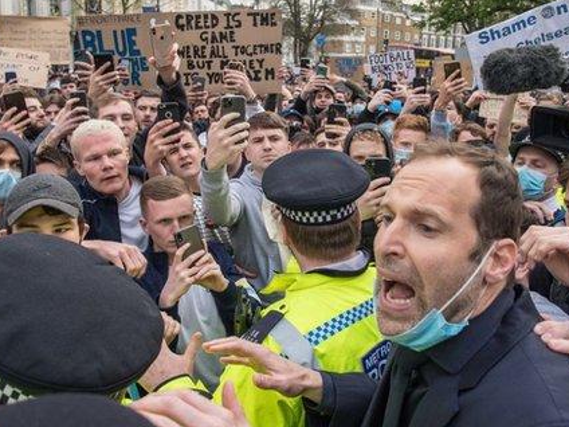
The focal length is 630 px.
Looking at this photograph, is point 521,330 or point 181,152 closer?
point 521,330

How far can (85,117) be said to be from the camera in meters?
4.87

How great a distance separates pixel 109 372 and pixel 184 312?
1770mm

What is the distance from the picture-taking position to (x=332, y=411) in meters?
1.91

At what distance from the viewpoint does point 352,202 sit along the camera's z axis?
7.89 feet

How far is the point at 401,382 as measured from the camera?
1.71 metres

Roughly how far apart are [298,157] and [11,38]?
11.1 meters

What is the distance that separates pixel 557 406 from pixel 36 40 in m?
12.6

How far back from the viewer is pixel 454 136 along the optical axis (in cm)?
614

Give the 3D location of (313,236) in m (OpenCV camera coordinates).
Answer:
(0.11, 0.09, 2.37)

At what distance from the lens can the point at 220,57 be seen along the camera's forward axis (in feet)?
24.0

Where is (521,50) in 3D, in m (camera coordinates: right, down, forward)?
(1.09, -0.75, 2.94)

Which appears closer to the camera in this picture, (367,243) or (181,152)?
(367,243)

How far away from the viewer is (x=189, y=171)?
4744 mm

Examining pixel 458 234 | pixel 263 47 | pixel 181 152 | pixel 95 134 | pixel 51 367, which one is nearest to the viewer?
pixel 51 367

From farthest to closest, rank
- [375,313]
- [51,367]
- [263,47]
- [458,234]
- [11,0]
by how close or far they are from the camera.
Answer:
1. [11,0]
2. [263,47]
3. [375,313]
4. [458,234]
5. [51,367]

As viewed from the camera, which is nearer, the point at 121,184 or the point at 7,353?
the point at 7,353

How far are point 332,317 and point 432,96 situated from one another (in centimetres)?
867

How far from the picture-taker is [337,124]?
5754mm

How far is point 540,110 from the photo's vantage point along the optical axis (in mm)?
3010

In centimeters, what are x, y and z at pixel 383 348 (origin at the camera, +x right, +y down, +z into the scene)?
(35, 48, 225)

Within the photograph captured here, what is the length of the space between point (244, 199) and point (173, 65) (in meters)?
1.85

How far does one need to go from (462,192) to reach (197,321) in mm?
1514
